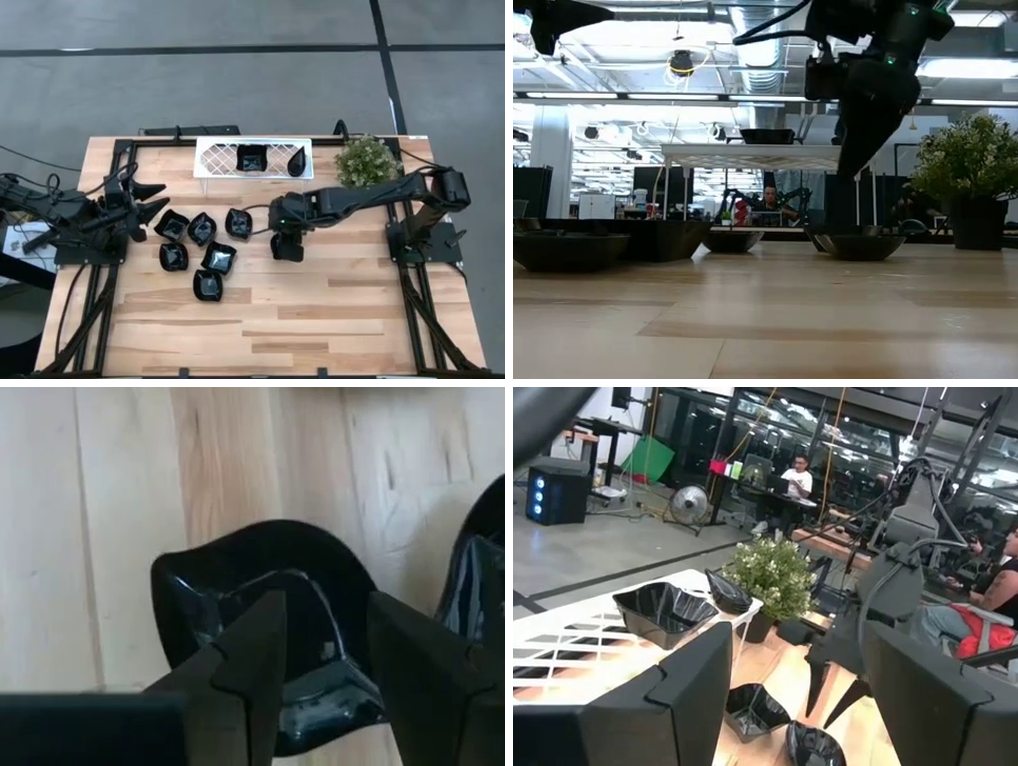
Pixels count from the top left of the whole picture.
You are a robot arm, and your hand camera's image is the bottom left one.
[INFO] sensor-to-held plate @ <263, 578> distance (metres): 0.17
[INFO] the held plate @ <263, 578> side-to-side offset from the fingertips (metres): left 0.02
